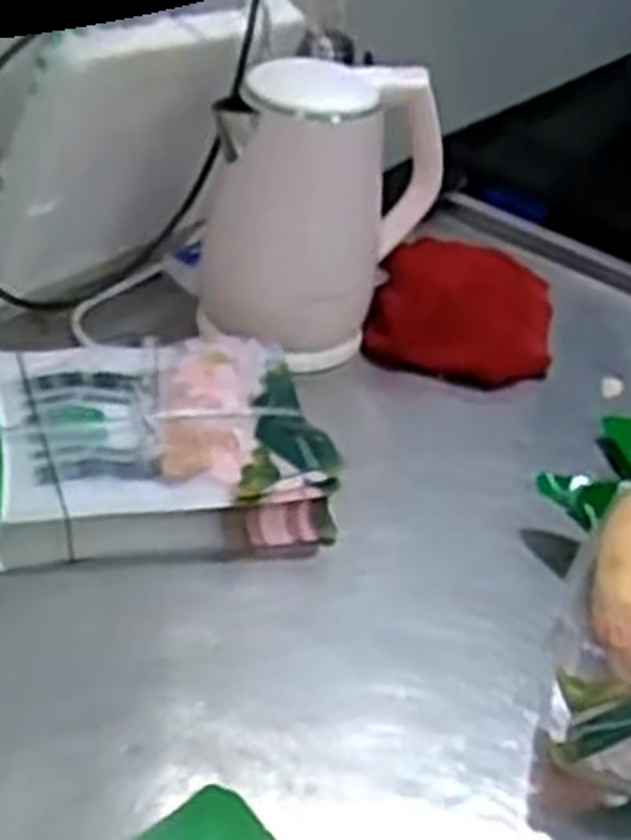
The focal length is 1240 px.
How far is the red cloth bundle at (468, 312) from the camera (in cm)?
110.6
